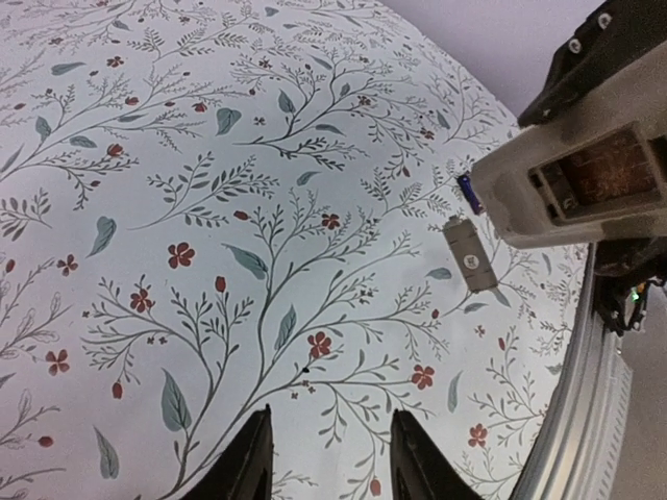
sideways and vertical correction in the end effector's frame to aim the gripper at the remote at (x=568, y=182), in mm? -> 83 mm to the right, 62 mm up.
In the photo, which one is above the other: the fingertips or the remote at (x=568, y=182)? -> The remote at (x=568, y=182).
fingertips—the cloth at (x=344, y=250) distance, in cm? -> Roughly 15.4 cm.
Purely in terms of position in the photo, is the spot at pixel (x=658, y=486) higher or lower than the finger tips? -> Lower.
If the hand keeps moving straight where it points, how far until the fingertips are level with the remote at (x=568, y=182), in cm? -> Roughly 4.2 cm.
